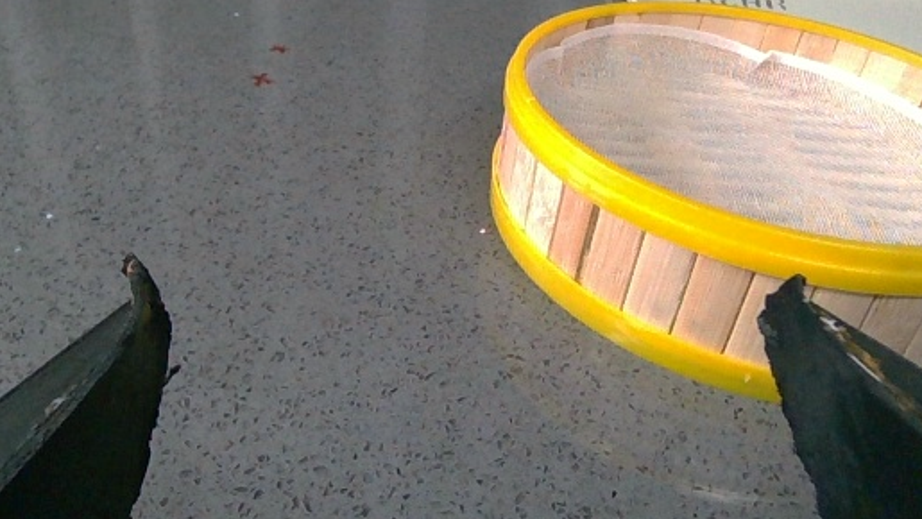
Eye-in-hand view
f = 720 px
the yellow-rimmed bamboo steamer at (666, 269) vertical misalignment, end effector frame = down: 8cm
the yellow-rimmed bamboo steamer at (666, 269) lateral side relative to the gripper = right
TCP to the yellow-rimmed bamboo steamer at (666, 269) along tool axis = 11cm
